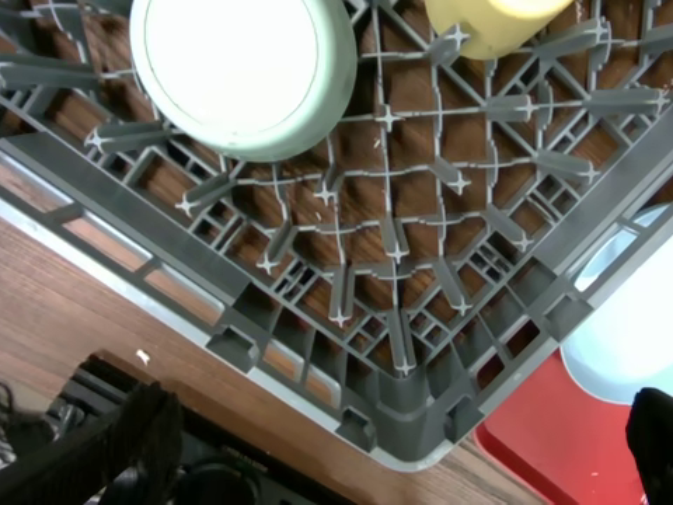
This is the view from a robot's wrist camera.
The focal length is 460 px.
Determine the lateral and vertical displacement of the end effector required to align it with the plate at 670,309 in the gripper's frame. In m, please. 0.227 right, 0.140 down
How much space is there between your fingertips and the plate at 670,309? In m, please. 0.369
